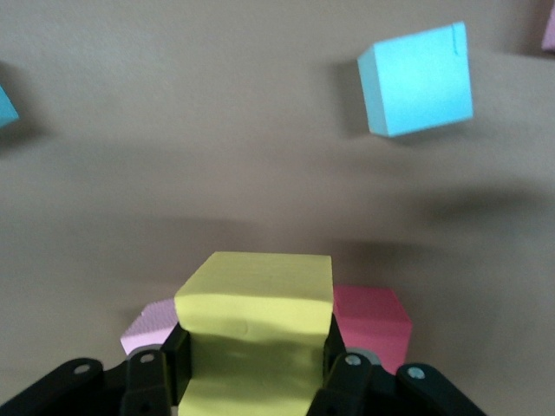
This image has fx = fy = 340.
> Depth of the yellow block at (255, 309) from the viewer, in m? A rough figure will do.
0.13 meters
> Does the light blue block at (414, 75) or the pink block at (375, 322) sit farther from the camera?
The pink block
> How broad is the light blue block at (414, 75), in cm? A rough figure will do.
8 centimeters
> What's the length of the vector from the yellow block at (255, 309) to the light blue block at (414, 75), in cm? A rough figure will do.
19 centimeters
